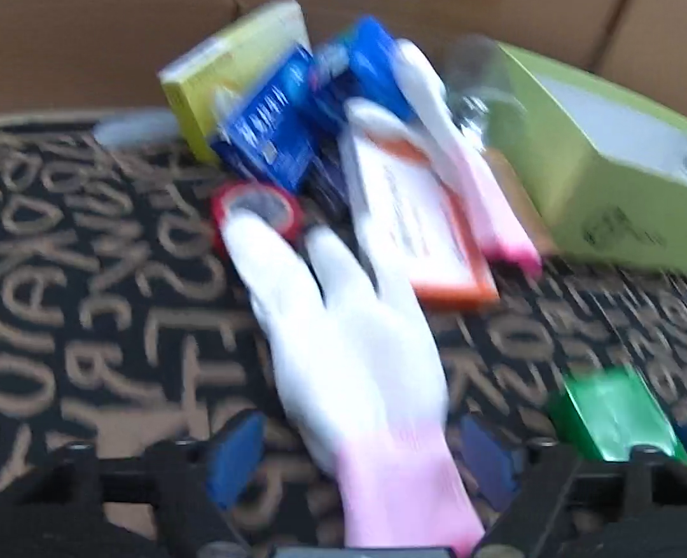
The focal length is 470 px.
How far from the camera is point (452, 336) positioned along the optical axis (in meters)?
0.231

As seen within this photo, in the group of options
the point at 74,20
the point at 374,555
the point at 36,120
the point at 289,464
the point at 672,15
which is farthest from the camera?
the point at 672,15

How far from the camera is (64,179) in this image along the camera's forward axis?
253 mm

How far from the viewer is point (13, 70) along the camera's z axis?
280 millimetres

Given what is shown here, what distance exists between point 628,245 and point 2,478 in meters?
0.389

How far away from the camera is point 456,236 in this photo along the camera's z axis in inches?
9.64

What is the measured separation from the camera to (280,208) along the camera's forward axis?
0.813ft

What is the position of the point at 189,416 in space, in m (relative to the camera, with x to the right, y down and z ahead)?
(-0.060, 0.052, 0.170)

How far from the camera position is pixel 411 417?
0.156 meters

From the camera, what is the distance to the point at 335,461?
0.150 m

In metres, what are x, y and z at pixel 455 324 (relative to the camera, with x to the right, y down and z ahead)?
(0.058, 0.023, 0.238)

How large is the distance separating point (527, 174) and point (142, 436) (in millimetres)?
283

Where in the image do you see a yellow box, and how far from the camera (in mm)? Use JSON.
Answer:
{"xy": [232, 76], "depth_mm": 272}

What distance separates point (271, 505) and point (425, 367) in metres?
0.075

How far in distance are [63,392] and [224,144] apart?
0.149 m

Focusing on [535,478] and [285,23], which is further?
[285,23]

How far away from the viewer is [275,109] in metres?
0.263

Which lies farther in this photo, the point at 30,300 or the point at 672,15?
the point at 672,15

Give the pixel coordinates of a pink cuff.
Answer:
[406, 494]
